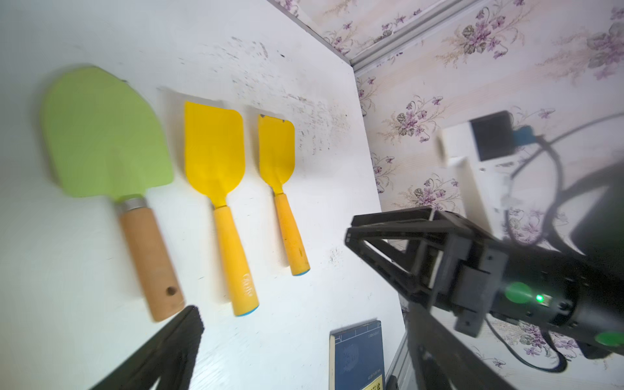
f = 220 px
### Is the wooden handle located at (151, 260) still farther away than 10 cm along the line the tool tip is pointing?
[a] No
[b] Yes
[a]

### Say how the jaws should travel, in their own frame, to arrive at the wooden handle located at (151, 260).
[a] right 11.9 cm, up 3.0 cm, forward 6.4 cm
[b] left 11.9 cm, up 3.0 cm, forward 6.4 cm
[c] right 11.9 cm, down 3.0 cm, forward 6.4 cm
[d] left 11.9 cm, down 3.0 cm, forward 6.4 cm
[d]

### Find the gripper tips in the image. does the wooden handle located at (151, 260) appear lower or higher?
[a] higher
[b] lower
[a]

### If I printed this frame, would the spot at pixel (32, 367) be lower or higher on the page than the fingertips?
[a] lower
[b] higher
[a]

